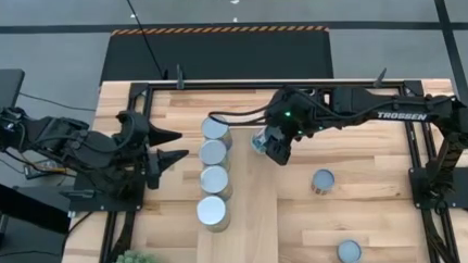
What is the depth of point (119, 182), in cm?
91.5
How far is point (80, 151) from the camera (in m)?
0.574
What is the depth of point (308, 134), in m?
0.760
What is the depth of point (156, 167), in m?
0.649
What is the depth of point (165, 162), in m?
0.714
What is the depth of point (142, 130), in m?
0.652
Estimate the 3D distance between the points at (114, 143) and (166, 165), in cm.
10.9
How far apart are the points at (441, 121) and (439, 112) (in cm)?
1.9
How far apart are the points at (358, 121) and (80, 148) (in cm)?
49.8
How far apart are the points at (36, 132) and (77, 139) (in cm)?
12.8
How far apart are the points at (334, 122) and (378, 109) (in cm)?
8.5
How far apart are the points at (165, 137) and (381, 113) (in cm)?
45.6
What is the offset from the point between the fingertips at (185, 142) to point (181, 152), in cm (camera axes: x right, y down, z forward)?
0.2, 2.0, -3.4
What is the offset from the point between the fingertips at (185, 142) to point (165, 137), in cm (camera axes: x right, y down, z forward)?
-4.4, -1.2, 0.2
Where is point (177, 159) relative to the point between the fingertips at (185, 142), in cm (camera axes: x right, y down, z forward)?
-0.8, 3.4, -3.1
